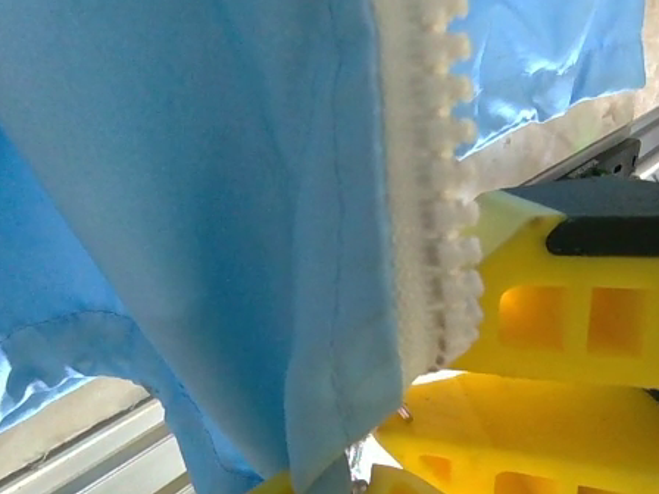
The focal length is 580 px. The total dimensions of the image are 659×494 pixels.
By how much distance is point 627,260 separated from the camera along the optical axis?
7.8 cm

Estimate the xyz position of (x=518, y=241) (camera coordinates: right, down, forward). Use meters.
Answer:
(0.027, -0.001, 0.084)

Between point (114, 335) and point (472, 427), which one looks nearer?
point (472, 427)

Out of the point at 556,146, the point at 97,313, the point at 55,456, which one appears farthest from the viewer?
the point at 556,146

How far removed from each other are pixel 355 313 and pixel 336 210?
0.013m

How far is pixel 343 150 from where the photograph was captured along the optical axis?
72 millimetres

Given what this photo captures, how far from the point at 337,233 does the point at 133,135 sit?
42 mm

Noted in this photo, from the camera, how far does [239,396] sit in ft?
0.330

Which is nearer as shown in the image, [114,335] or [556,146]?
[114,335]

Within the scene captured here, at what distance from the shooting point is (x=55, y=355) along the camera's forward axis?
0.152 m

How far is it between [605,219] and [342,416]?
0.045 meters

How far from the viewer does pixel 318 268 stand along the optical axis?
0.249 ft

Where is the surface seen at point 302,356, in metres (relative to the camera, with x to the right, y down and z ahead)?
(-0.004, 0.015, 0.077)

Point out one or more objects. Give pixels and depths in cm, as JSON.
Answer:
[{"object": "zipper teeth", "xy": [421, 197], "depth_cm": 7.3}]

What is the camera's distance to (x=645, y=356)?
7.9 cm

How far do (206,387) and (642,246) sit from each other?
0.241 feet

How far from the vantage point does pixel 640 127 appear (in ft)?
1.603

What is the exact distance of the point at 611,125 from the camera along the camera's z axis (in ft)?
1.448
